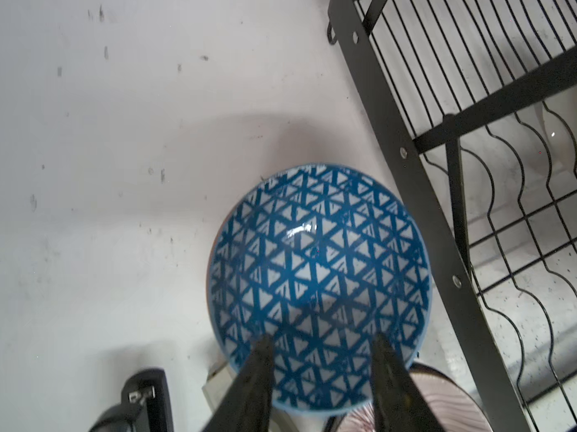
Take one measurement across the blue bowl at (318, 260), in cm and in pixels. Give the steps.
True size ≈ 11.7 cm
Opposite edges: (231, 366), (406, 208)
Size in pixels = √((406 − 231)² + (366 − 208)²) = 236 px
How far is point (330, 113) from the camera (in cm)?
26.8
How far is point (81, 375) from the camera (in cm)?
21.1
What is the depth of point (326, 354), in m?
0.15
